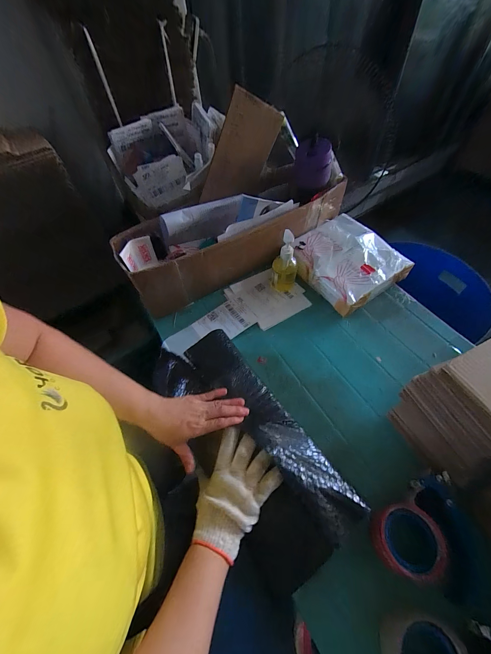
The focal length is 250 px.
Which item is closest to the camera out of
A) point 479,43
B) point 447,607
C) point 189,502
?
point 447,607

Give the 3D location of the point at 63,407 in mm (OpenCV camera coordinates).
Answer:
(-141, 64, 200)

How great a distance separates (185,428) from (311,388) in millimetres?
274

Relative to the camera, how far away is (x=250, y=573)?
32.2 cm

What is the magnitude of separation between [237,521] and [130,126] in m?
0.77

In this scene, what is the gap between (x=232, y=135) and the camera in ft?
1.78

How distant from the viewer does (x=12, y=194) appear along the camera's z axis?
0.68 meters

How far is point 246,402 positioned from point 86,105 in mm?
806

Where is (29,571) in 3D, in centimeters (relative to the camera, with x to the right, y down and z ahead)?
(-11.0, 12.6, 12.7)

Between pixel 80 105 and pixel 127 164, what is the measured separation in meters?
0.20

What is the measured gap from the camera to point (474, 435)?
366mm

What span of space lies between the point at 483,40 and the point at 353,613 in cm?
238.4

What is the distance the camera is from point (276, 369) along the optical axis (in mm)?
539

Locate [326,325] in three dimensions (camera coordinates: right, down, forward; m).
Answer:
(0.195, -0.002, 0.591)

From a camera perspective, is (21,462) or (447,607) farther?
(447,607)

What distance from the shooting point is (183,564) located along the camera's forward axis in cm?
27.5

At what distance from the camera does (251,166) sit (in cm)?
61.0

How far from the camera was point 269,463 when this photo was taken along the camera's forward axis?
34.8cm

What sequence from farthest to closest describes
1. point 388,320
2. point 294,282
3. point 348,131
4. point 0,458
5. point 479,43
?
point 479,43 → point 348,131 → point 294,282 → point 388,320 → point 0,458

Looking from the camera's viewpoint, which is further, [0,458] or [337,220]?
[337,220]

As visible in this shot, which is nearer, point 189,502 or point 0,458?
point 0,458

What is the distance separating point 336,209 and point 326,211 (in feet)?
0.13

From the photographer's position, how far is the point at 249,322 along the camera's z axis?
1.986ft
